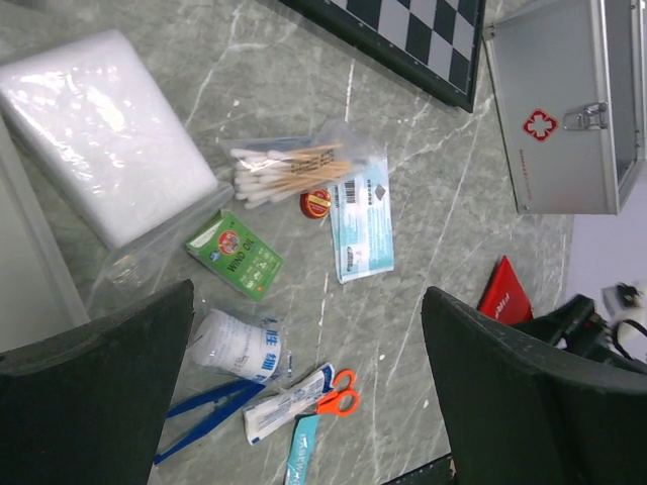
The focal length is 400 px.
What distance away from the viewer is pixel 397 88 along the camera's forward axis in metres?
0.369

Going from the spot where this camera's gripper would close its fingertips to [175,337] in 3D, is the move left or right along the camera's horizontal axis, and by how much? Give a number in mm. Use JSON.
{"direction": "left", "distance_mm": 43}

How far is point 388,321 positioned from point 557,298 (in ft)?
1.536

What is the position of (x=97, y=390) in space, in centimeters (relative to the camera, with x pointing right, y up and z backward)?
(-5.0, -3.2, -8.6)

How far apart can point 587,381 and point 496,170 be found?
19.56 inches

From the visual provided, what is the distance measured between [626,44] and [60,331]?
67.2 centimetres

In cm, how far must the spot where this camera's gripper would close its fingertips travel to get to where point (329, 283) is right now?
18.2

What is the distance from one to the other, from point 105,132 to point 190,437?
19.3cm

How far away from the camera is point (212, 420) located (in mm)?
265

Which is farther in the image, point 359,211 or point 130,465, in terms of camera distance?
point 359,211

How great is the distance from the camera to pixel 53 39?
19.6 centimetres

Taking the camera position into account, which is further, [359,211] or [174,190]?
[359,211]

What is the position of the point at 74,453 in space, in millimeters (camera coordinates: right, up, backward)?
(-50, -42, -79)

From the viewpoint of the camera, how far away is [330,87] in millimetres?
316

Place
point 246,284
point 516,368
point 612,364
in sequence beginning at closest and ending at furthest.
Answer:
point 516,368 < point 246,284 < point 612,364

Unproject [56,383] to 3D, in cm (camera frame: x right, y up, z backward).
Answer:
(-5.0, -2.6, -7.3)

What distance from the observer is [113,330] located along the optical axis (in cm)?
9.5

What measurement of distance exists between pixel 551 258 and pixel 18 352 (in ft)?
2.407

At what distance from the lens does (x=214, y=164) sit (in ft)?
0.844

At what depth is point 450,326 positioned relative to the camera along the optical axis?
0.114m

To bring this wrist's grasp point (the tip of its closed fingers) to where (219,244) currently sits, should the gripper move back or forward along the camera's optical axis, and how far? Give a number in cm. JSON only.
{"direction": "forward", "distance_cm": 9.5}

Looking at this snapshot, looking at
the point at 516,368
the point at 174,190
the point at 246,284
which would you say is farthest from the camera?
the point at 246,284

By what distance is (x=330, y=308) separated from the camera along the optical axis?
0.333m

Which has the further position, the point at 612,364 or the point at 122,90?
the point at 612,364

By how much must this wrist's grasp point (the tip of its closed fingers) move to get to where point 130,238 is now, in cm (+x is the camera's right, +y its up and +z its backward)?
(-9.4, 2.1, -5.7)

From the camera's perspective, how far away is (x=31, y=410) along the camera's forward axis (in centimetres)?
6.7

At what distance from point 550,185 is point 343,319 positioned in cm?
34.9
